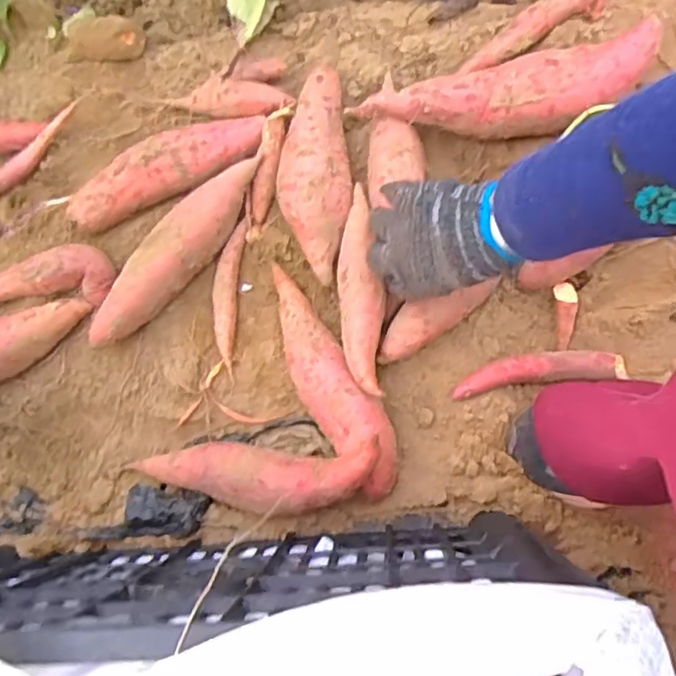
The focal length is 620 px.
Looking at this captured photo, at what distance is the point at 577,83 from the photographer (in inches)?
23.39

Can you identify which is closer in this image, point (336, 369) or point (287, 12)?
point (336, 369)

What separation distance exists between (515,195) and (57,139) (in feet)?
1.611

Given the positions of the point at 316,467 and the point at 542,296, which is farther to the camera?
the point at 542,296

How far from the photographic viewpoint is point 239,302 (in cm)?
62.2

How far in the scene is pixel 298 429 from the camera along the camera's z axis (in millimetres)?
577

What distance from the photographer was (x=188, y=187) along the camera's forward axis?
0.635m

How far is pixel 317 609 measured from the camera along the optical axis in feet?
0.944

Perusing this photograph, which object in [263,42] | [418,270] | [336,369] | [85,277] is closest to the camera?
[418,270]

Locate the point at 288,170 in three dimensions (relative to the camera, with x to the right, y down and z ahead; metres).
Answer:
(-0.048, -0.163, 0.609)

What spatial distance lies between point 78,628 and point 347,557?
23.2 cm

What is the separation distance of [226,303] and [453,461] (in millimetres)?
263

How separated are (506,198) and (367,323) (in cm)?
16.7

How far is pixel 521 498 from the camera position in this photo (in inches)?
21.54

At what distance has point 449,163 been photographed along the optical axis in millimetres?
654

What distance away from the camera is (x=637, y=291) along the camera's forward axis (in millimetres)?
606

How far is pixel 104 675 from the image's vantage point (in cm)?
28.4

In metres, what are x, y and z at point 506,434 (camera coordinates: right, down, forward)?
(0.153, 0.087, 0.566)

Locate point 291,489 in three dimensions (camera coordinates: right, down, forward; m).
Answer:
(-0.039, 0.126, 0.517)

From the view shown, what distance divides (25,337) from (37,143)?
21.5cm

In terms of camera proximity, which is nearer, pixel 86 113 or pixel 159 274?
pixel 159 274

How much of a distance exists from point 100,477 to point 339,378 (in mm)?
265

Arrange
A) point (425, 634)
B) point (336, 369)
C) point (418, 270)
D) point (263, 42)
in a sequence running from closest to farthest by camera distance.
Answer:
point (425, 634), point (418, 270), point (336, 369), point (263, 42)
